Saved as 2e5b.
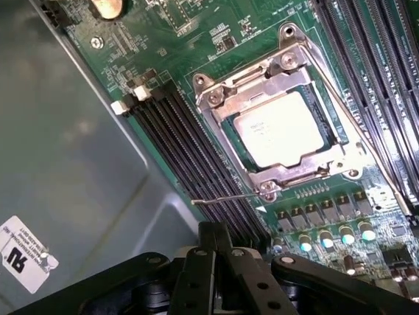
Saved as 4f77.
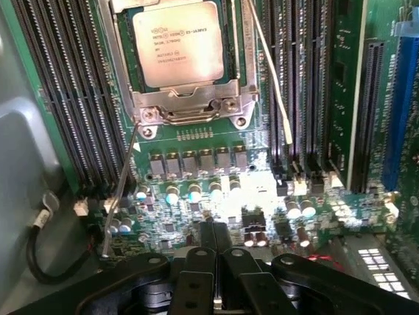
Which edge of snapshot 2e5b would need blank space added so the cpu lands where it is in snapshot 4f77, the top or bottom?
bottom
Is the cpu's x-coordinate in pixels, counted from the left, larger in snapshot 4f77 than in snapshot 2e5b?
no
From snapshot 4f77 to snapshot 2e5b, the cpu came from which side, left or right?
left
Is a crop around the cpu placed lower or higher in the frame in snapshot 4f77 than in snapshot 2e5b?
higher
